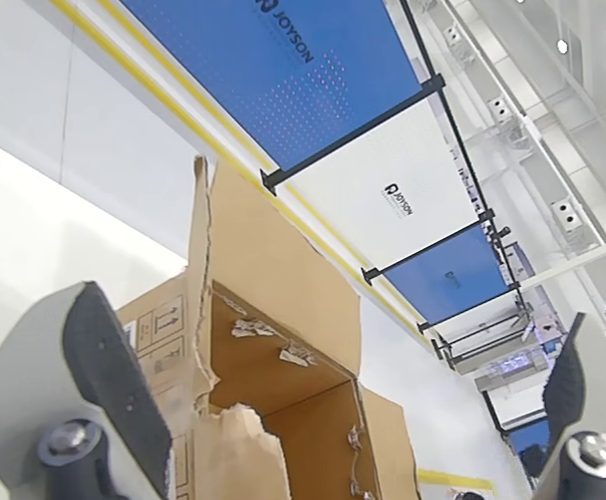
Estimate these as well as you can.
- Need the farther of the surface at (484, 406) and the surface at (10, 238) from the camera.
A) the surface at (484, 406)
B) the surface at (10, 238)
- A
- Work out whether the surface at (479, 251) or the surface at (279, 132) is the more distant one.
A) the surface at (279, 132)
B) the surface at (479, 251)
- B
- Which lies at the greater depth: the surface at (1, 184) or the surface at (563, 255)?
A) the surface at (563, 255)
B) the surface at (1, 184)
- A
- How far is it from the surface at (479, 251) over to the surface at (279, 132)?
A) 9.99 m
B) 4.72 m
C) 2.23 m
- C
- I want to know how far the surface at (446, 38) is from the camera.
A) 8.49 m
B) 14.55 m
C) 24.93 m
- A
